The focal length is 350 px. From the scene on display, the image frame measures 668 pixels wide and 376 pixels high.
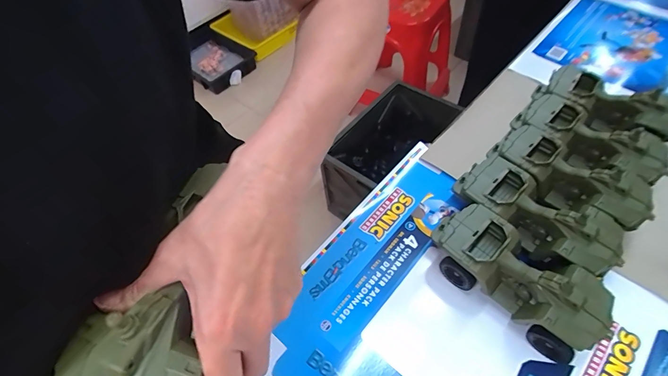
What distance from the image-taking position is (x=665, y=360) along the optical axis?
0.375 meters

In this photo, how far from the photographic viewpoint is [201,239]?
187mm

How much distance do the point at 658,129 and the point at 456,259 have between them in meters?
0.358

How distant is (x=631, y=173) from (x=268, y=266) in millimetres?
475

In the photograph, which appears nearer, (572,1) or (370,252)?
(370,252)

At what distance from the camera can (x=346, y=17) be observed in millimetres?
245

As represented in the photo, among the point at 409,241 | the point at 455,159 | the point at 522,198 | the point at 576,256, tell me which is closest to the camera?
the point at 576,256

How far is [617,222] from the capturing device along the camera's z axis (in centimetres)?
40.3

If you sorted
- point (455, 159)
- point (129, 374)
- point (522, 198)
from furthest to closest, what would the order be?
point (455, 159) > point (522, 198) > point (129, 374)

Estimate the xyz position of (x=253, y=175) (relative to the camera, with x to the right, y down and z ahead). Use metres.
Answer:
(-0.043, -0.007, 0.192)

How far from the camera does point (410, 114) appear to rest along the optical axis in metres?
1.270

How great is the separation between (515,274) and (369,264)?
0.171 m

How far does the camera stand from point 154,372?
0.590 feet

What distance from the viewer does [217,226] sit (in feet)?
0.603

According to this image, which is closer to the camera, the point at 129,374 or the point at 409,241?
the point at 129,374

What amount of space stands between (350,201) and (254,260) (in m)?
0.935

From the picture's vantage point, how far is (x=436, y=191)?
52.0 centimetres

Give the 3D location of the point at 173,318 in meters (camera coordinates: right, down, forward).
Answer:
(-0.088, 0.072, 0.195)

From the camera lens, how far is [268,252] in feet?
0.634

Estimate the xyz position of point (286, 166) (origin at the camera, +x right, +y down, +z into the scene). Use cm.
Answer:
(-2.7, -1.2, 20.0)

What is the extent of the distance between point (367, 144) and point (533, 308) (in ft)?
2.972

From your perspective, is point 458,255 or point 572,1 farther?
point 572,1

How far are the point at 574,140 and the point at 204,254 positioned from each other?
0.523m
